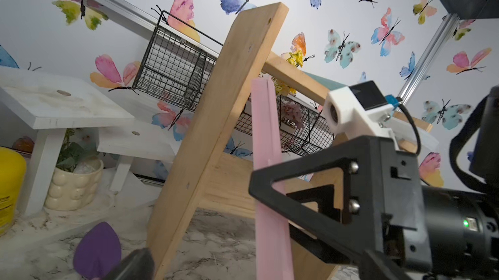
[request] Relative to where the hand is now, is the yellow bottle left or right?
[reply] left
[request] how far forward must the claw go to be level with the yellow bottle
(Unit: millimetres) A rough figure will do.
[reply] approx. 194 mm
